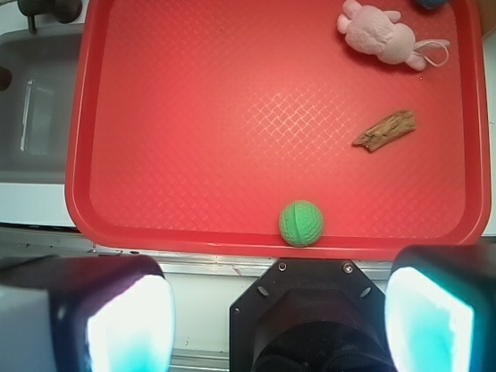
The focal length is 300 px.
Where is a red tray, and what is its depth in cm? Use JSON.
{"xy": [96, 83], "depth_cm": 30.4}
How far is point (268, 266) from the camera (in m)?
0.280
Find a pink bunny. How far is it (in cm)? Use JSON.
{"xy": [381, 33], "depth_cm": 26.0}
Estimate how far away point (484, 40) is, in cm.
29.9
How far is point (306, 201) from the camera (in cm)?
28.6
